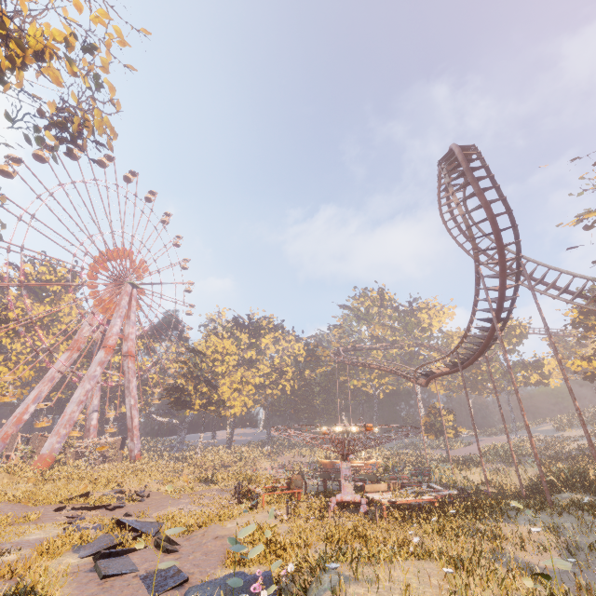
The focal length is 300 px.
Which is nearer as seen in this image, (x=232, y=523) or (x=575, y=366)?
(x=232, y=523)

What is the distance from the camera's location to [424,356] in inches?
2640

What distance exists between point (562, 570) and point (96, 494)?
2403cm

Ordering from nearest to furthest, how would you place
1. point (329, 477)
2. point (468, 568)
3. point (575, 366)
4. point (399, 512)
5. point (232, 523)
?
point (468, 568) < point (232, 523) < point (399, 512) < point (329, 477) < point (575, 366)

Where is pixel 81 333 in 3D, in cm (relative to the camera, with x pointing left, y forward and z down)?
(3270, 4500, 541)

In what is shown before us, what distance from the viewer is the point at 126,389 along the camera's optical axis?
150ft

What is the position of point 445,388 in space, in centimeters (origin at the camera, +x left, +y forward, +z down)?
(-3368, 6800, 2072)

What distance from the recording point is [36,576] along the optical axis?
7.92 metres

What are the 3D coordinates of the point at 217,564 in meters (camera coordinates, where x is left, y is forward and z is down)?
(2.48, 9.19, 8.23)

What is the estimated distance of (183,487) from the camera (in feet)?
77.9

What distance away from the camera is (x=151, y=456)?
58.9 meters

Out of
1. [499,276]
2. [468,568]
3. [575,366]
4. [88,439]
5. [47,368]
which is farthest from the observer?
[47,368]

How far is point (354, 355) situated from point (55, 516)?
66.8 metres

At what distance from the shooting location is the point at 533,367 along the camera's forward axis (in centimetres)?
4838

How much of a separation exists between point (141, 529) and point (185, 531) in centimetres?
169

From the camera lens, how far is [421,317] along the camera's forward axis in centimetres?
7144

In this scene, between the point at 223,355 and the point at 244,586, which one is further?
the point at 223,355

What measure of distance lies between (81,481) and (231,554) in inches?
923

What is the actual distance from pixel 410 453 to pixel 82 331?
55.3 metres

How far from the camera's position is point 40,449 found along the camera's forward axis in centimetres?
3400

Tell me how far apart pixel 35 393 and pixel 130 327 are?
13958 millimetres

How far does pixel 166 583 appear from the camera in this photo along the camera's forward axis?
784 centimetres

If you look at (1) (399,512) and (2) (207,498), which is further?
(2) (207,498)
